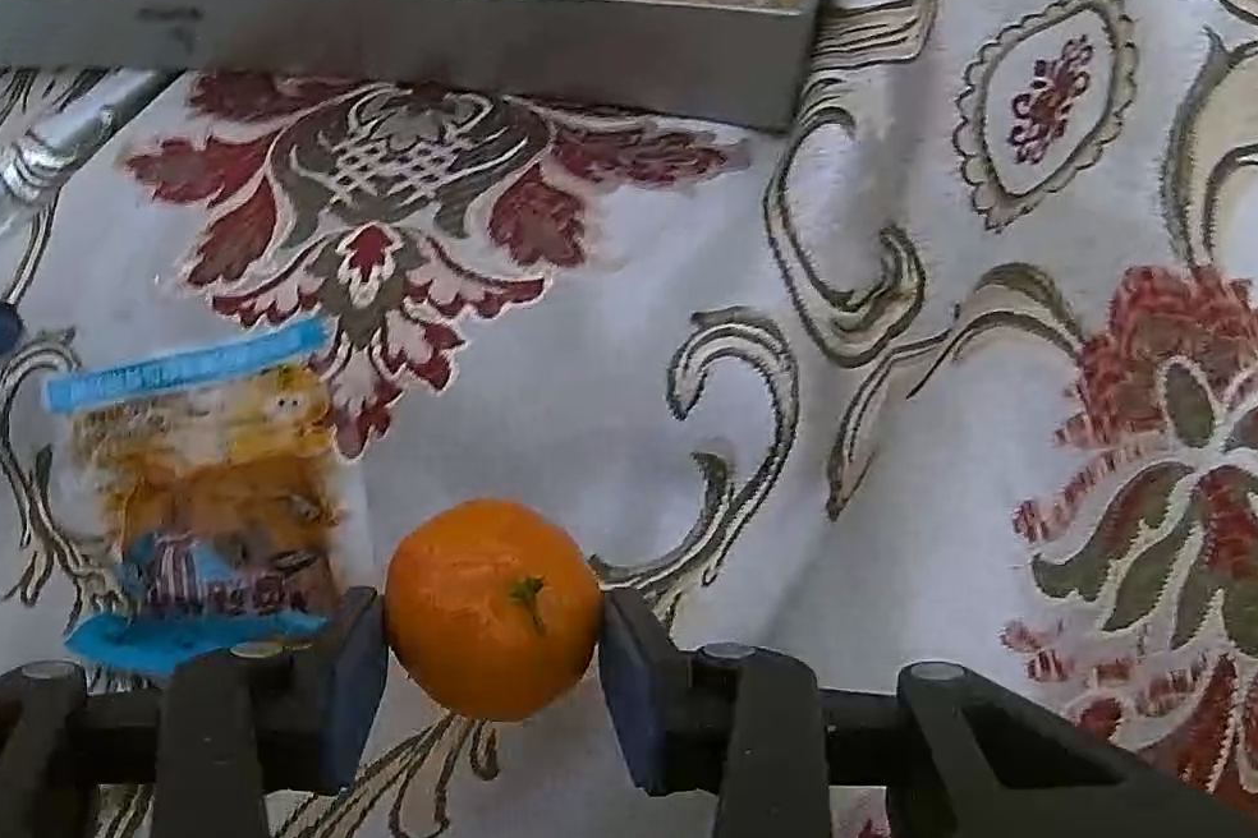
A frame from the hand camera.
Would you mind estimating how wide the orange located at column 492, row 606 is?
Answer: 3 cm.
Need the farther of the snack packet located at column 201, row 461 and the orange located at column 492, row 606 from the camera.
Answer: The snack packet.
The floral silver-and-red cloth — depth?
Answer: 14 cm.
